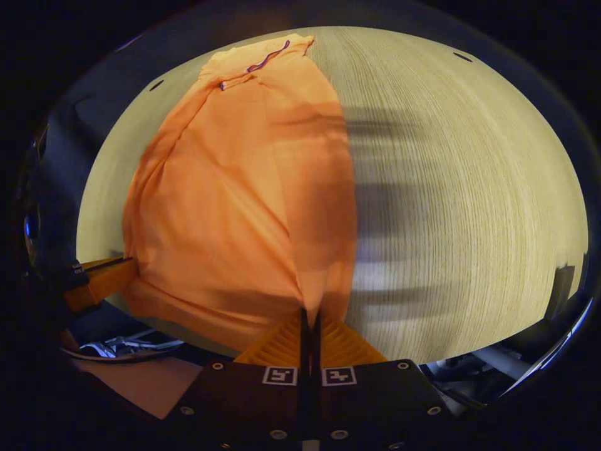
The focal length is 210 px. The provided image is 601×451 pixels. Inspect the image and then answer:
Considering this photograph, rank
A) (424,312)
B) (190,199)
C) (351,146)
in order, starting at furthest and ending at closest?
(190,199)
(351,146)
(424,312)

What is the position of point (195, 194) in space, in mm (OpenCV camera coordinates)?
(-104, -35, 176)

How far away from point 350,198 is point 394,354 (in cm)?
15.1

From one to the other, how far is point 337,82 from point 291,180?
150 millimetres

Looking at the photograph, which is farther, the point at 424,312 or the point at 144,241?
the point at 144,241

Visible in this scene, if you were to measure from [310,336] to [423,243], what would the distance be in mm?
109

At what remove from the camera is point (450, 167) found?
12.9 centimetres

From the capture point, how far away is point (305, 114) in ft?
0.53

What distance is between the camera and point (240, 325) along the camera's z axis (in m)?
0.15

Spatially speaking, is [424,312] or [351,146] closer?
[424,312]

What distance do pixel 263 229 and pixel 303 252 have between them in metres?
0.04

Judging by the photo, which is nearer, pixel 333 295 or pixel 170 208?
pixel 333 295

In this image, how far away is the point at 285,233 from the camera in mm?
148

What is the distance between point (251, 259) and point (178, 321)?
0.413ft

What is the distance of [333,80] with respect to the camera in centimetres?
17.0

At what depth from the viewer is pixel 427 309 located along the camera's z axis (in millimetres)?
120

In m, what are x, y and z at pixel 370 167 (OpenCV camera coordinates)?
(0.055, -0.052, 0.146)

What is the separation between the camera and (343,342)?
95mm

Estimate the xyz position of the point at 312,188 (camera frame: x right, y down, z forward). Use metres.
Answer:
(0.009, -0.032, 0.149)

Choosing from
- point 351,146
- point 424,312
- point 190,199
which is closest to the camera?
point 424,312

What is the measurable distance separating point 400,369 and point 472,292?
0.376ft

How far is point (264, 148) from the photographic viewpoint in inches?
6.51

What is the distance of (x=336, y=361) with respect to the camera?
7.7cm
